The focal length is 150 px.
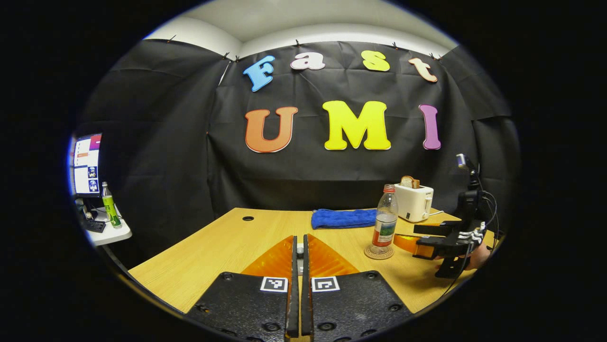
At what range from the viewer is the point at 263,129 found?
2.565ft

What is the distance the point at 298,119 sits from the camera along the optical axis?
0.751 m

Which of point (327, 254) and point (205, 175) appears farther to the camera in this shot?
point (205, 175)

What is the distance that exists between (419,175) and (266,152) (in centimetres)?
86.1

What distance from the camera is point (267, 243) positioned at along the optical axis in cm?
43.1

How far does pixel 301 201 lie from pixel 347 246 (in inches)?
15.56

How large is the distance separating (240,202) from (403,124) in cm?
105.1

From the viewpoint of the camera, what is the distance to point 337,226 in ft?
1.830

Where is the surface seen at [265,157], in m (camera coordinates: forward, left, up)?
(0.772, 0.193, 0.102)

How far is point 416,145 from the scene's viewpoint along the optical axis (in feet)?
2.083

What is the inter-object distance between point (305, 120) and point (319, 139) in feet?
0.458

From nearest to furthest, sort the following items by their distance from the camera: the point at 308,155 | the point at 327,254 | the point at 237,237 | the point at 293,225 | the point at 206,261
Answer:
the point at 327,254
the point at 206,261
the point at 237,237
the point at 293,225
the point at 308,155

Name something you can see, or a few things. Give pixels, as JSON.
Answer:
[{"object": "small grey knob", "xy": [300, 249]}]

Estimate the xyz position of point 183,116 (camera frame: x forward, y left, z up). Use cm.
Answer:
(60.2, 67.7, 37.4)

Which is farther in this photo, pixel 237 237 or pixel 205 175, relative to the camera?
pixel 205 175

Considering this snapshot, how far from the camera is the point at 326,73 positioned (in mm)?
710

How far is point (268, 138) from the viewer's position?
0.775 m

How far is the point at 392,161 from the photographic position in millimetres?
675
